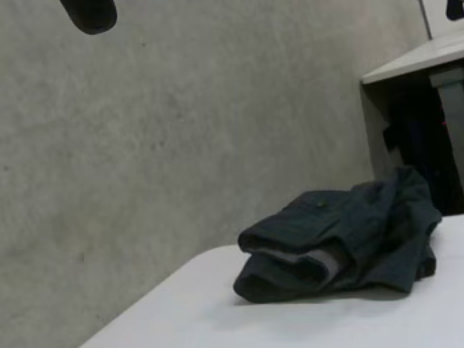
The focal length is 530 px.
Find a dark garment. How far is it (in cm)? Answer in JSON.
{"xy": [338, 242], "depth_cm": 59.6}
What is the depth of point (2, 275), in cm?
64.6
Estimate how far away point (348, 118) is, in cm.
165.1
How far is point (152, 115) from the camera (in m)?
0.923
